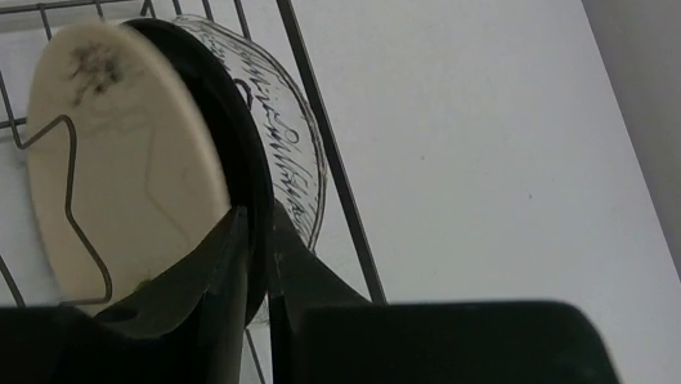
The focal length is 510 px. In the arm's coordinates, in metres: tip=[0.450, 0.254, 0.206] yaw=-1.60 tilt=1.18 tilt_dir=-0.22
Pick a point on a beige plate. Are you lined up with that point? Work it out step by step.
Beige plate: pixel (148, 186)
Where the gripper would land if lowered vertically: (150, 254)
Error right in the image ≈ -0.023 m
Error up in the image ≈ 0.016 m
Image right, in the arm's axes = (cos(yaw), sin(yaw)) = (cos(-1.60), sin(-1.60)) = (-0.029, -1.000)
Image up, in the arm's axes = (-sin(yaw), cos(yaw)) = (1.000, -0.029)
Move = error right × image right + error up × image up = -0.023 × (-0.029, -1.000) + 0.016 × (1.000, -0.029) = (0.017, 0.023) m
Goal = tip + move = (0.450, 0.254) + (0.017, 0.023) = (0.467, 0.277) m
Length of the move = √(0.017² + 0.023²) = 0.029 m
Lined up (within 0.02 m)? 0.029 ≥ 0.02, so no
